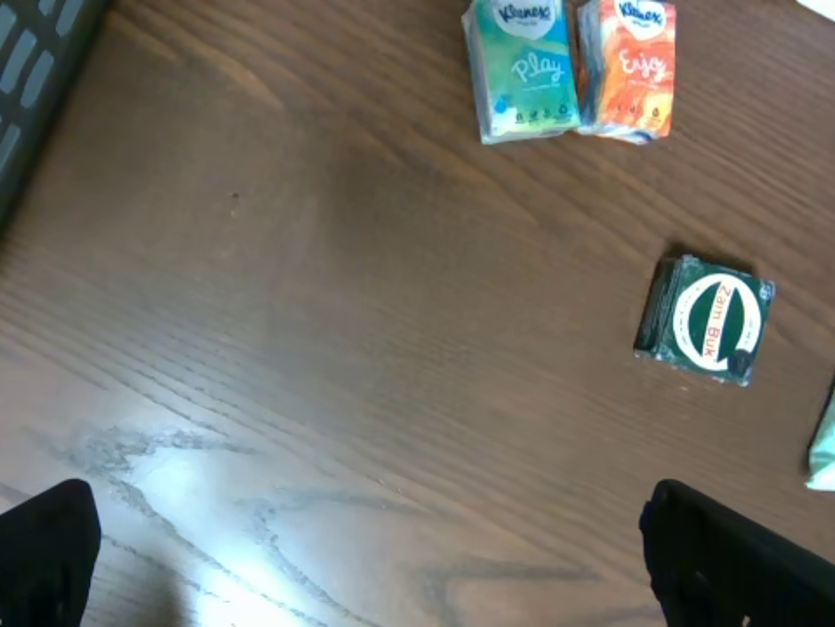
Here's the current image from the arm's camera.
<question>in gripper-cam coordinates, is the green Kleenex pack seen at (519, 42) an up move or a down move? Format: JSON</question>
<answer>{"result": "up"}</answer>
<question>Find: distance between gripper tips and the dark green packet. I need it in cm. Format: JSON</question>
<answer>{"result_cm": 30.2}</answer>
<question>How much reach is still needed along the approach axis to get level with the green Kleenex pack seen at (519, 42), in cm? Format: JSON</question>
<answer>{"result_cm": 26.2}</answer>
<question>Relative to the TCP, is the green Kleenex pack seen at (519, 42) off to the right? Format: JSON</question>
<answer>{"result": true}</answer>
